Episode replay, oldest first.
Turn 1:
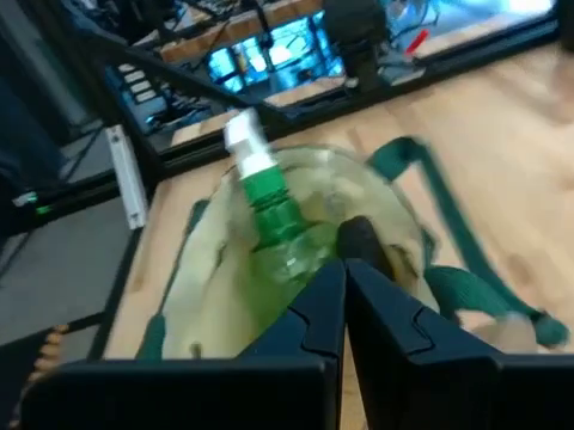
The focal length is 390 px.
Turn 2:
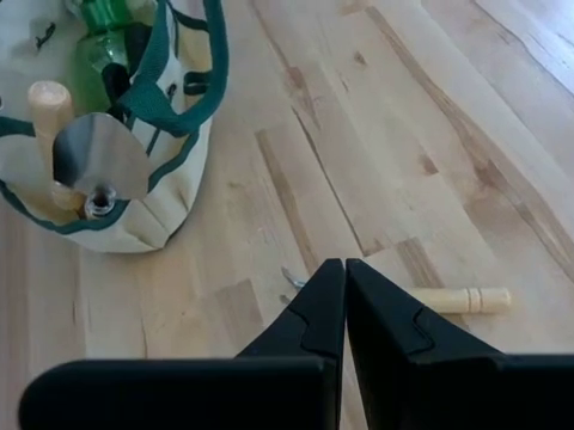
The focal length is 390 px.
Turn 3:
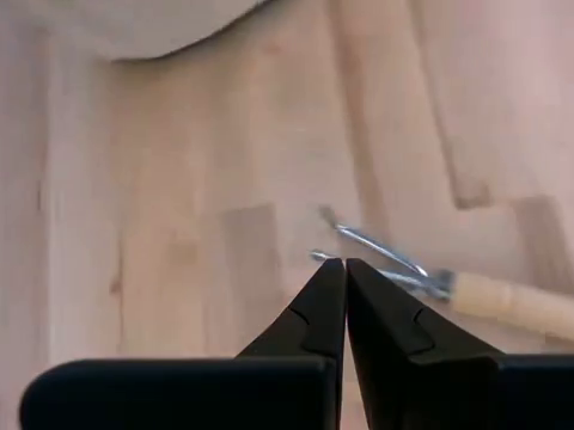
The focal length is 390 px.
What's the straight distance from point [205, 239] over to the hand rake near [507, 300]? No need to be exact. Approximately 145 mm.
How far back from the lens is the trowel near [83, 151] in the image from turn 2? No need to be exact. Approximately 182 mm.
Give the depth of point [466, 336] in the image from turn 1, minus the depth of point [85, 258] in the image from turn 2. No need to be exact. -278 mm.
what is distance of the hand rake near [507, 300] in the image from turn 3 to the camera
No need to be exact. Approximately 153 mm.
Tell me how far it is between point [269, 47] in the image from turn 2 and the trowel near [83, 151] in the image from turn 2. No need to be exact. Approximately 296 mm.
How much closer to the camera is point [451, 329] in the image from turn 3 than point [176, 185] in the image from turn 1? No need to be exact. 544 mm.
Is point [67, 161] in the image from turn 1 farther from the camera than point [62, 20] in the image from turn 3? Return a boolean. True
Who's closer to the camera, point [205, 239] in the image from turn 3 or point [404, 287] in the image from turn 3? Point [404, 287] in the image from turn 3.
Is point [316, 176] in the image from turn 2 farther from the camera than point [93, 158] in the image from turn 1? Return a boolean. False
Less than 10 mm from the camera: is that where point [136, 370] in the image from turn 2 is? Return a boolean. False
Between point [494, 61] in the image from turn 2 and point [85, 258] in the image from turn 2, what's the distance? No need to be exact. Approximately 414 mm.
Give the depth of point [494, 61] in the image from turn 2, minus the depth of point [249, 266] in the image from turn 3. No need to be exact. 163 mm.
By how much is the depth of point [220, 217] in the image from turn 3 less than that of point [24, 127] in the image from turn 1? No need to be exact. 3044 mm.
